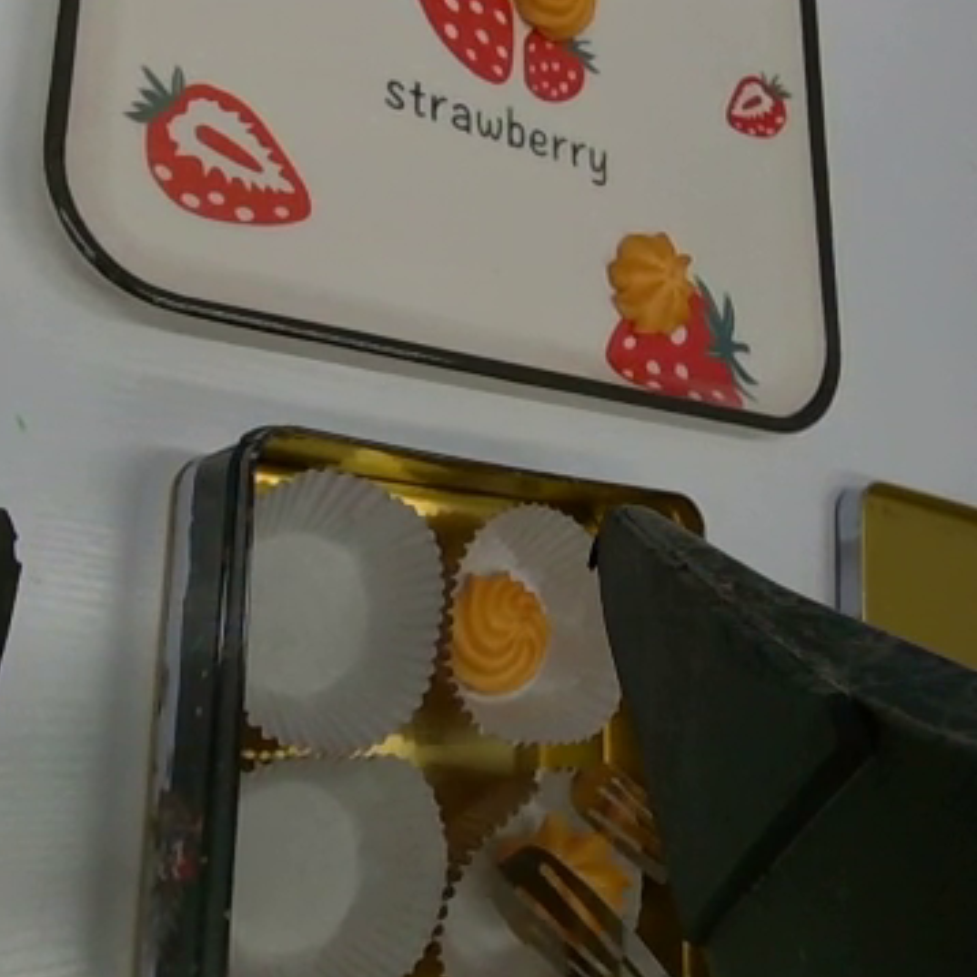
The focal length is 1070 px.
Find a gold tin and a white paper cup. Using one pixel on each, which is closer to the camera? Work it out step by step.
Gold tin: at (972, 585), depth ≈ 51.1 cm
White paper cup: at (347, 560), depth ≈ 34.0 cm
Depths: 34.0 < 51.1
Closer: white paper cup
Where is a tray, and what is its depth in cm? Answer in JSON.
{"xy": [312, 137], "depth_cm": 36.8}
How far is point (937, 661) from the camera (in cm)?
8.9
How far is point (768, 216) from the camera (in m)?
0.483
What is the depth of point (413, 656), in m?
0.322
